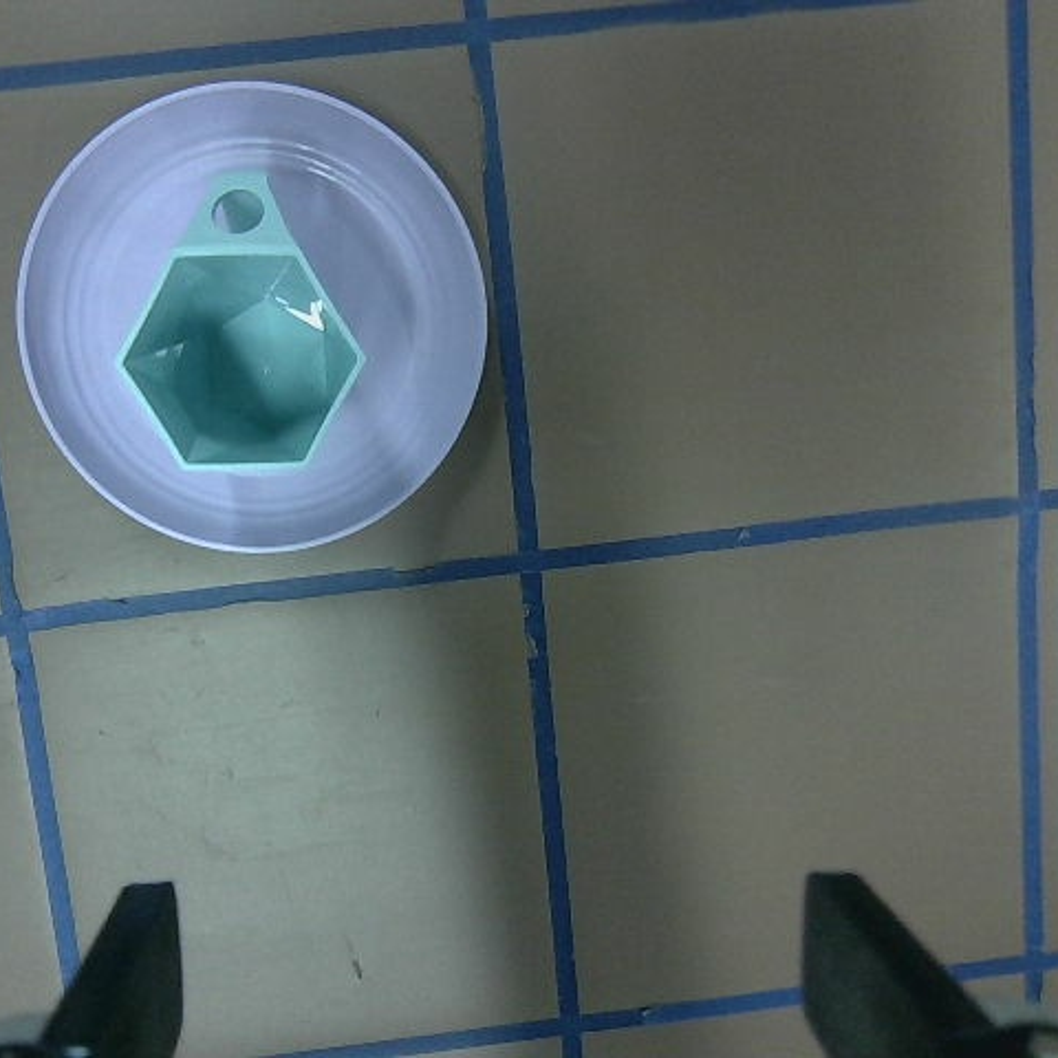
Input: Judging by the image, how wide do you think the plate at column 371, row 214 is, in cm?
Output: about 20.0 cm
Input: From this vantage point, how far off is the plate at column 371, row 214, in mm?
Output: about 449 mm
